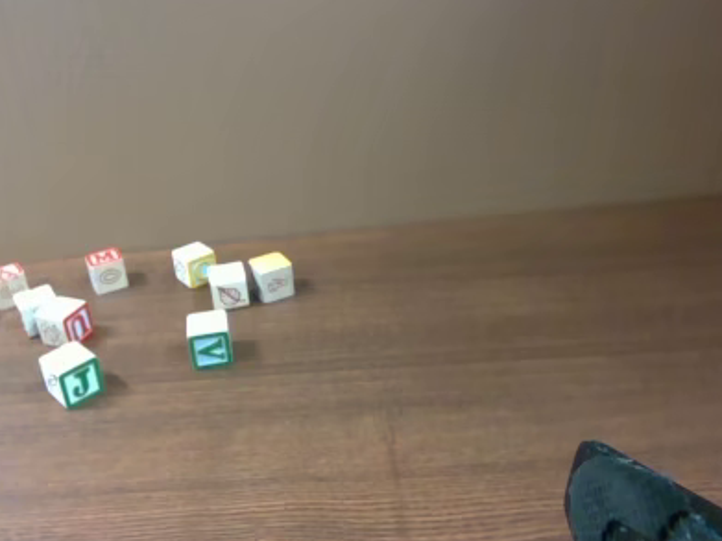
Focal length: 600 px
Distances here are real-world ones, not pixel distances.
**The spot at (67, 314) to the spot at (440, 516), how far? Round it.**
approx. 0.31 m

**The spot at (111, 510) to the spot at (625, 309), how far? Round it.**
approx. 0.39 m

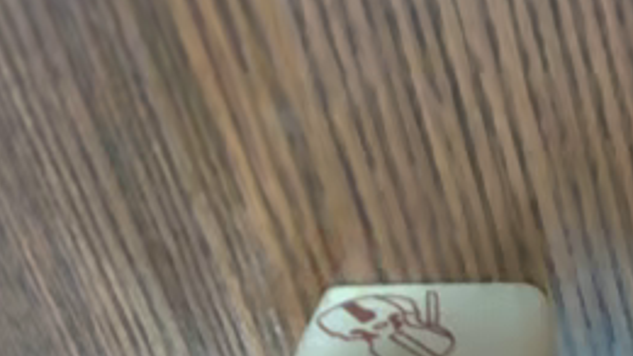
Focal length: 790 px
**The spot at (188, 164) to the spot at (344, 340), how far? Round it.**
approx. 0.03 m

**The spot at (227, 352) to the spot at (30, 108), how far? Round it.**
approx. 0.04 m

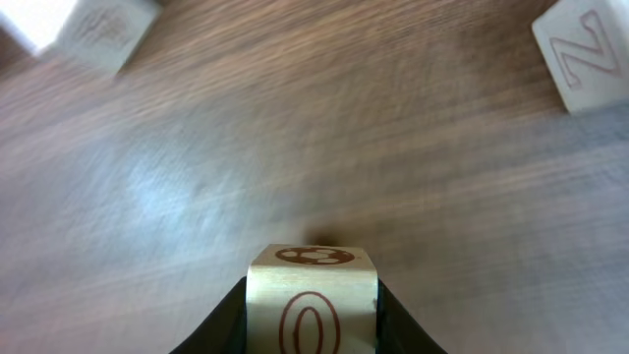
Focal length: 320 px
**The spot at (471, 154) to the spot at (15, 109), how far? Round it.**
approx. 0.19 m

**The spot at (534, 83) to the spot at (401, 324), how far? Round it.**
approx. 0.09 m

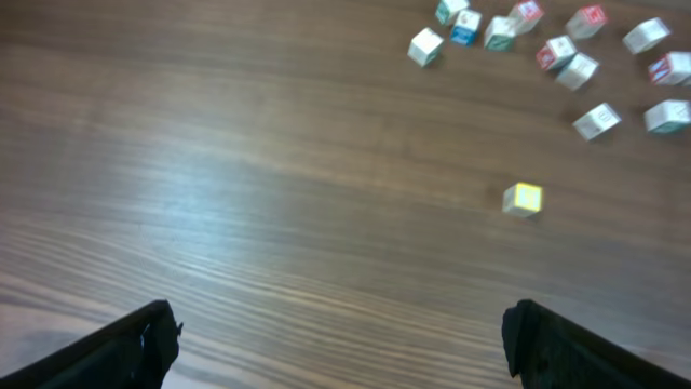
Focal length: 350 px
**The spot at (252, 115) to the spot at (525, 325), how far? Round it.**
approx. 0.43 m

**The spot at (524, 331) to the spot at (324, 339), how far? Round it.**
approx. 0.32 m

